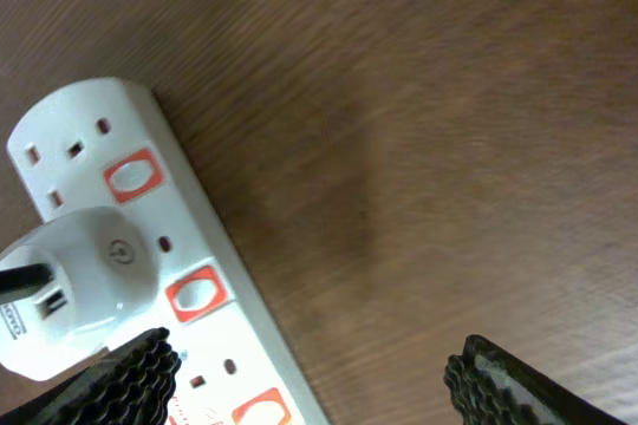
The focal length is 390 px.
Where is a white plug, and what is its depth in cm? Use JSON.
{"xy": [73, 283], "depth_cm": 12.2}
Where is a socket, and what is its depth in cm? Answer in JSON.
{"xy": [199, 255], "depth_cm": 15.2}
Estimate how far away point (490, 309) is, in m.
0.143
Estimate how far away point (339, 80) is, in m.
0.153
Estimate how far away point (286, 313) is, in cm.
16.8
